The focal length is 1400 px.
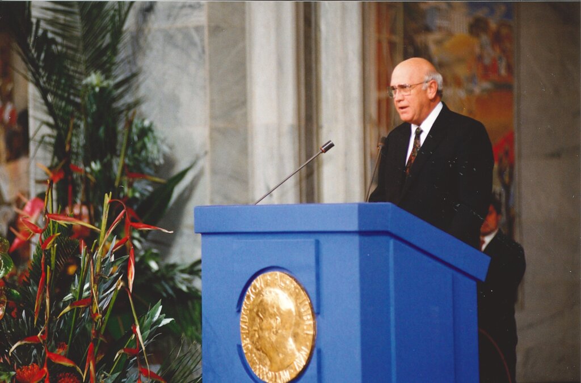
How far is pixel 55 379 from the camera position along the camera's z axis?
15.9ft

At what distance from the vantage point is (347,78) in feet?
30.4

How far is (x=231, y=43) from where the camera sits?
30.0 ft

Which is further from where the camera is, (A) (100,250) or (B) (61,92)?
(B) (61,92)

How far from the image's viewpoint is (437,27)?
1031 cm

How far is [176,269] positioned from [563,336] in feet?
10.8

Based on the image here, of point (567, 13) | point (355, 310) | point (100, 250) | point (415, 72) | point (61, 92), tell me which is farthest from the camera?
point (567, 13)

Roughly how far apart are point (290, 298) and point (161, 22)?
5527 millimetres

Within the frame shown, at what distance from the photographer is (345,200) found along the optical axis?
360 inches

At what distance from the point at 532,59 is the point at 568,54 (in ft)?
0.88

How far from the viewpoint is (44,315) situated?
16.5 feet

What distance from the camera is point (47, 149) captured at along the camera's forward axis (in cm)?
930

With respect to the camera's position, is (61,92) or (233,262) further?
(61,92)

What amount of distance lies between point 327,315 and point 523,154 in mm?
6892

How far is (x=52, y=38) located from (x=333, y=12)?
1900 millimetres

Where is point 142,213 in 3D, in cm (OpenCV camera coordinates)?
(-92, 14, 866)

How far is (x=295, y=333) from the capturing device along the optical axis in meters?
4.05

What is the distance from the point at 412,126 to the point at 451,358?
72.0 inches

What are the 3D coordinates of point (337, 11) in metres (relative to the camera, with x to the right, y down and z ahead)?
(0.31, -1.20, 9.27)

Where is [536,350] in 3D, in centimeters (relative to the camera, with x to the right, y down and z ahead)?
(182, 118, 1035)

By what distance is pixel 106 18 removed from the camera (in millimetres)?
9164

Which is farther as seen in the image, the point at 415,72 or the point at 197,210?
the point at 415,72

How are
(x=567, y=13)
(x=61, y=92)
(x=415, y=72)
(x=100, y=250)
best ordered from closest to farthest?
(x=100, y=250)
(x=415, y=72)
(x=61, y=92)
(x=567, y=13)
